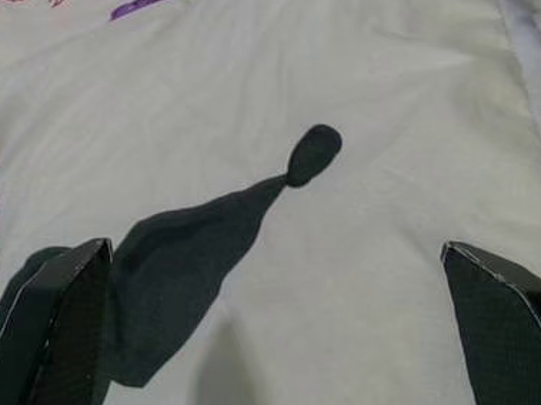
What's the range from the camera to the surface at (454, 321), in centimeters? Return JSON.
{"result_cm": 12.5}

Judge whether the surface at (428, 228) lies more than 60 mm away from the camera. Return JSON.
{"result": true}

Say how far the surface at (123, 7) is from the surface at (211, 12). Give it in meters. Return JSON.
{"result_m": 0.288}

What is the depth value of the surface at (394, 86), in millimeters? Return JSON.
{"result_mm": 173}

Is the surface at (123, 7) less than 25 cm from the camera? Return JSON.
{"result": false}

